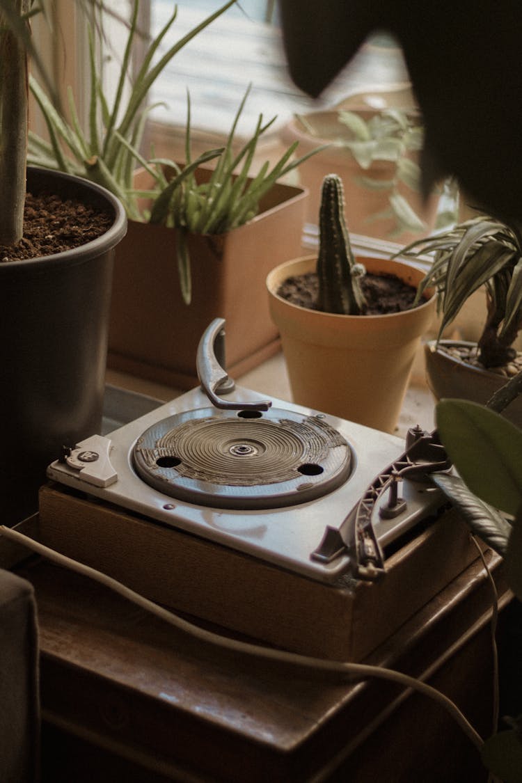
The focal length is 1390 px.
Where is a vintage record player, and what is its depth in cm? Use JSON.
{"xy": [259, 516], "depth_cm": 109.7}
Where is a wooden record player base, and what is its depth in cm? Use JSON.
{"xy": [255, 578], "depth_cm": 106.0}
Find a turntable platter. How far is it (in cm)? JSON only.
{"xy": [243, 458], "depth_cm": 117.1}
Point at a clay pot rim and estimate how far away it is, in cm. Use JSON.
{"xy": [341, 317], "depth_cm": 135.3}
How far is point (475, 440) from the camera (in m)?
0.977
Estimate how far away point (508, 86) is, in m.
0.615
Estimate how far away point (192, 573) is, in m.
1.090
